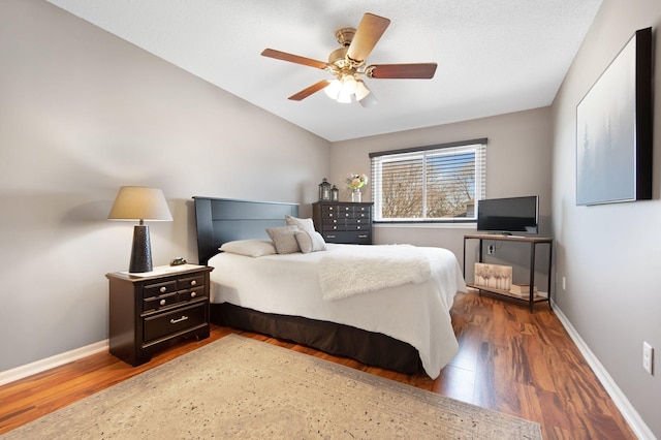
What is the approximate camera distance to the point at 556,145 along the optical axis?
3324mm

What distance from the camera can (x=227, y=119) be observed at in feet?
11.0

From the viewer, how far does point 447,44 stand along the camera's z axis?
7.86 feet

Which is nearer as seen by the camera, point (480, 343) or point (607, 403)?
point (607, 403)

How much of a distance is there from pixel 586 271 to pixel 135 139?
12.8 ft

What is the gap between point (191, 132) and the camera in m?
2.95

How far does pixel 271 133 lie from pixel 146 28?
1896 mm

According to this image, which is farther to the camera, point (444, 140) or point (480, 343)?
point (444, 140)

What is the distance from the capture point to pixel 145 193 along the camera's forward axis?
215 centimetres

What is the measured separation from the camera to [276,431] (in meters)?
1.38

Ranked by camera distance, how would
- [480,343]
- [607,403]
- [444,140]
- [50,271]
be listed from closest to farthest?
[607,403] → [50,271] → [480,343] → [444,140]

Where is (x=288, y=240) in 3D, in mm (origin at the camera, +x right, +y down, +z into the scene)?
(-445, 214, 2982)

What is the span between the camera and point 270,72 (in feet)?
9.44

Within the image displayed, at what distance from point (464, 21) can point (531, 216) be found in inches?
94.5

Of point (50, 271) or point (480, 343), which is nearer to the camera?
point (50, 271)

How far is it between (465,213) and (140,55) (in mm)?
4413

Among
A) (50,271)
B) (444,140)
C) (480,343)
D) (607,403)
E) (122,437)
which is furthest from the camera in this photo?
(444,140)

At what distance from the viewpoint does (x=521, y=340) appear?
95.2 inches

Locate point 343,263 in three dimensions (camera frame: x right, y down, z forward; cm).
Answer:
(10, 34, 218)

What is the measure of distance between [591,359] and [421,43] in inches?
108

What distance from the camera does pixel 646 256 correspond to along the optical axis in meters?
1.34

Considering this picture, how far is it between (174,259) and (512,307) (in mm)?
3785

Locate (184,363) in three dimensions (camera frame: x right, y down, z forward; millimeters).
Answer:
(-1064, 1041, 2041)
